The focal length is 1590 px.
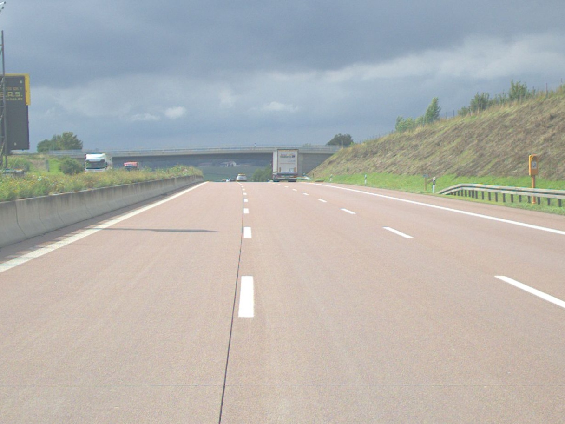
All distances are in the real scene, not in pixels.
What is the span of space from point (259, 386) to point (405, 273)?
11338 mm

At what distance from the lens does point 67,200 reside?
39161 millimetres

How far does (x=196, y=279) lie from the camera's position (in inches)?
818

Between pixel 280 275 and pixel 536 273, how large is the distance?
12.1 feet

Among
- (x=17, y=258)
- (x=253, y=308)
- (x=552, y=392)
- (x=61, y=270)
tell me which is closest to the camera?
(x=552, y=392)

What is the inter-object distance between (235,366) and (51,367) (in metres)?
1.37

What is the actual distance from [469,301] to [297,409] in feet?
26.1

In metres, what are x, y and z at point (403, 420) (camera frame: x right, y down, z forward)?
(0.73, 1.24, 9.54)

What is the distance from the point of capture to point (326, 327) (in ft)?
49.0

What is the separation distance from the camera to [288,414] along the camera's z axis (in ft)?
31.7

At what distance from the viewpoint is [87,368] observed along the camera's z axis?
11833 millimetres

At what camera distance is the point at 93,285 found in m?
19.7

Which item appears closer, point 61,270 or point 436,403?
point 436,403

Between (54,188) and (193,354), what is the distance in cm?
2577

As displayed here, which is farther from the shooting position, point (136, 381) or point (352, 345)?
point (352, 345)

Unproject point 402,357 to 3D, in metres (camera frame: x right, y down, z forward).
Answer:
(0.94, 1.14, 12.57)

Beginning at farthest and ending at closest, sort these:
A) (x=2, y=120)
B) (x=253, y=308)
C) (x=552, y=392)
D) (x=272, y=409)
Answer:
(x=2, y=120) > (x=253, y=308) > (x=552, y=392) > (x=272, y=409)

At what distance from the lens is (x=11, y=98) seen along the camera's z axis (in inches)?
1548

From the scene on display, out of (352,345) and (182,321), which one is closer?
(352,345)

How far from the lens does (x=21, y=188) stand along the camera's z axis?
3222 cm

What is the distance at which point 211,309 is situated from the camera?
1643cm

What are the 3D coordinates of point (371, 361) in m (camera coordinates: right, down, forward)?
(0.67, 1.13, 12.04)

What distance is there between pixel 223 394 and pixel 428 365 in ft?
7.06
